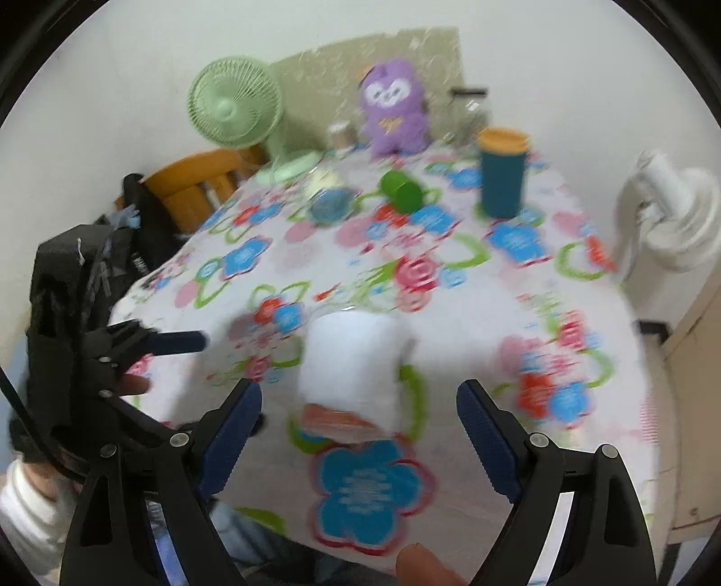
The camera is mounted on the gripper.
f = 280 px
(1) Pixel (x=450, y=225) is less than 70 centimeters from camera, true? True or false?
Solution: True.
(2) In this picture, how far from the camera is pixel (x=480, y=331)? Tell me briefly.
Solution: 21.6 centimeters or so.
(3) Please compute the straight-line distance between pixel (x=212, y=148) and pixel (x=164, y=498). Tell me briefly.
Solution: Somewhere around 94.3 centimeters.
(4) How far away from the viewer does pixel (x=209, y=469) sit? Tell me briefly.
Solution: 6.2 centimeters or so.
